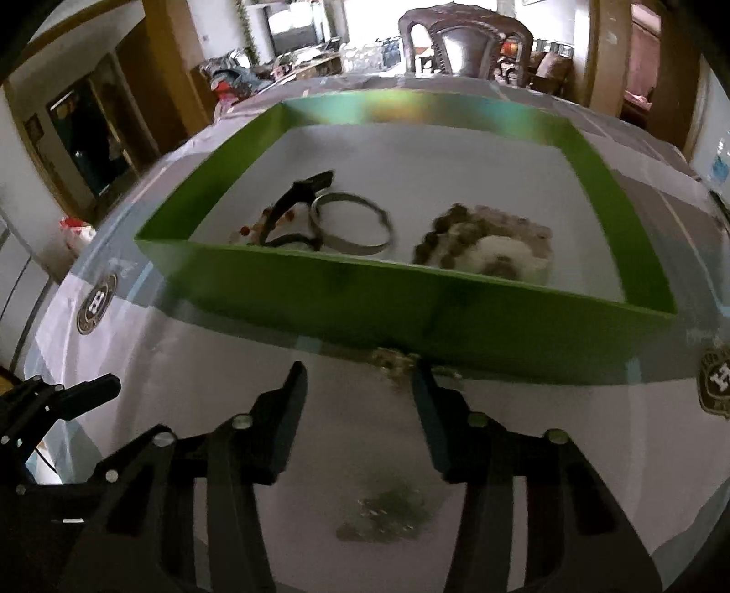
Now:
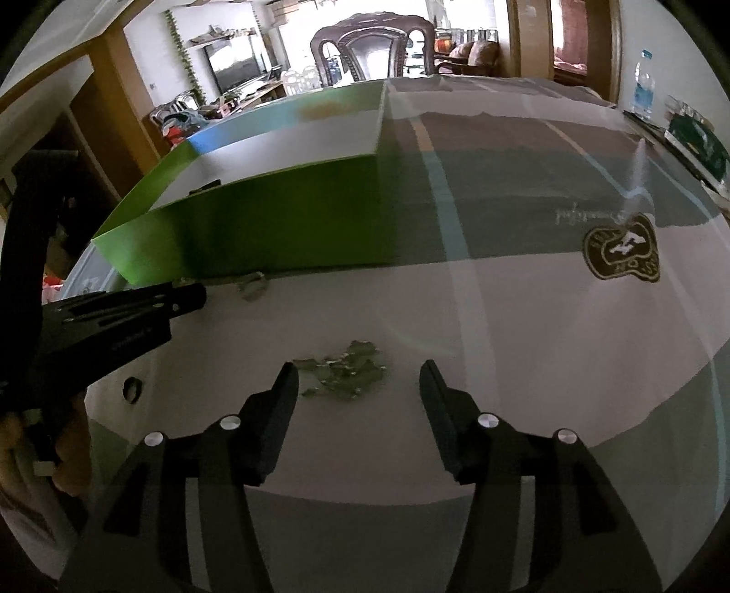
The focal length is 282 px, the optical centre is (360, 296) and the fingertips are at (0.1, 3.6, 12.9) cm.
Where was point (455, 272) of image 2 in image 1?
[631, 396]
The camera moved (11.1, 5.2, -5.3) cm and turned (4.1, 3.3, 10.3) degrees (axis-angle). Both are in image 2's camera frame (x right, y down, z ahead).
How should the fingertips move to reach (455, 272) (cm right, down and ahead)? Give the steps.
Match in image 1: (631, 396)
Lens distortion: too large to triangulate
Depth by eye ≈ 15.7 cm
Right of the camera ≈ 5.5 cm
Down from the camera ≈ -1.4 cm
From the fingertips = (right, down, depth) − fingertips = (5.5, -1.4, 15.7) − (0.1, 3.6, 12.9) = (5.4, -5.0, 2.8) cm
Would closing now pinch that exact spot? no
